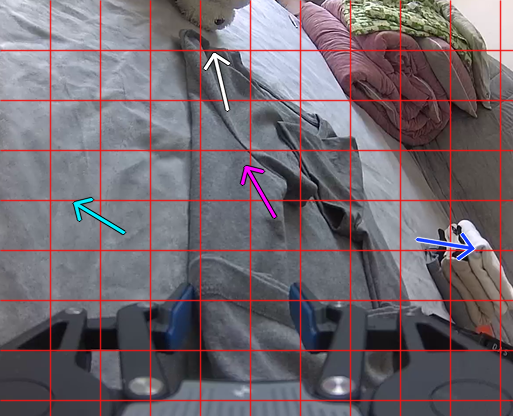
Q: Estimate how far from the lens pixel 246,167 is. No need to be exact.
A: Close to 27 centimeters.
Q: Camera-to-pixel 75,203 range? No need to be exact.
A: Roughly 15 centimeters from the viewpoint.
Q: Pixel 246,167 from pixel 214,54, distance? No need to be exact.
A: 20 centimeters or so.
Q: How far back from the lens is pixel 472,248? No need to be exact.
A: I'd estimate 52 centimeters.
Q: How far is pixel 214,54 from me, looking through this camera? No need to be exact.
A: Looks like 38 centimeters.
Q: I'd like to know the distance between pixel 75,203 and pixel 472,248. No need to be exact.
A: About 63 centimeters.
